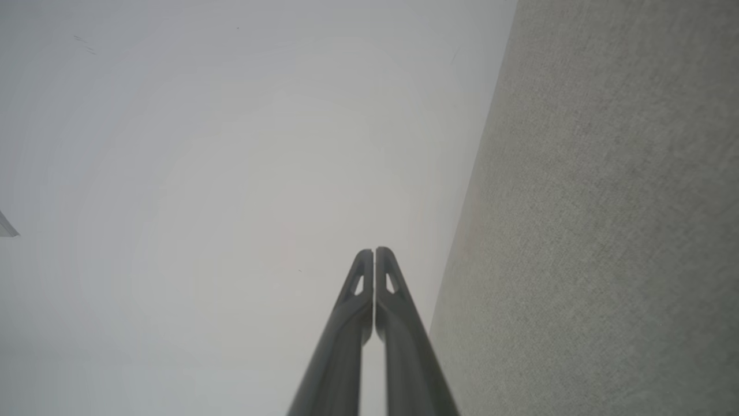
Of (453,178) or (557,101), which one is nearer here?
(557,101)

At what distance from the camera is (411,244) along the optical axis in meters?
0.642

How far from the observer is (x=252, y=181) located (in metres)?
0.563

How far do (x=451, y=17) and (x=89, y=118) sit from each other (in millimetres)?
640

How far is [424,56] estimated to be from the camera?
488mm

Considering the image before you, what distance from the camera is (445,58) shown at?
1.608ft

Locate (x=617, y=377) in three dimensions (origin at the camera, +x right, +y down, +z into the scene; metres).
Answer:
(0.133, 0.091, 0.146)

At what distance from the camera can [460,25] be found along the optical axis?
463mm

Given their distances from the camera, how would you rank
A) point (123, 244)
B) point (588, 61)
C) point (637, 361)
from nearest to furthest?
point (637, 361) → point (588, 61) → point (123, 244)

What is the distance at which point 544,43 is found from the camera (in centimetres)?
22.5

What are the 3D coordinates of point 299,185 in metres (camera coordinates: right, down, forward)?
(-0.138, -0.042, 0.574)

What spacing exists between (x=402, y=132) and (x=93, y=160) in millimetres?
579

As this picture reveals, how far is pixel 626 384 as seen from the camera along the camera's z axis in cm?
14.1

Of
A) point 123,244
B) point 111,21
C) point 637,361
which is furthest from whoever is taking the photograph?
point 123,244

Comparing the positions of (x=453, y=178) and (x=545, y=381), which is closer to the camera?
(x=545, y=381)

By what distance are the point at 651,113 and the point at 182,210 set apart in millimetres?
682

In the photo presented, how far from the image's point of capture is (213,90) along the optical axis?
47.8 cm

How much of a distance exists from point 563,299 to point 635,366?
0.179 feet

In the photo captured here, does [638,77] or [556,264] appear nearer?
[638,77]

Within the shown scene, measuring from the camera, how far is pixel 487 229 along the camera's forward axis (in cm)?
31.6

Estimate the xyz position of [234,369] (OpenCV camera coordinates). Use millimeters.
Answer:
(-392, 476, 822)

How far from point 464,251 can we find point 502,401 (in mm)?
180

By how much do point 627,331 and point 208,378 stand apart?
101.0 cm
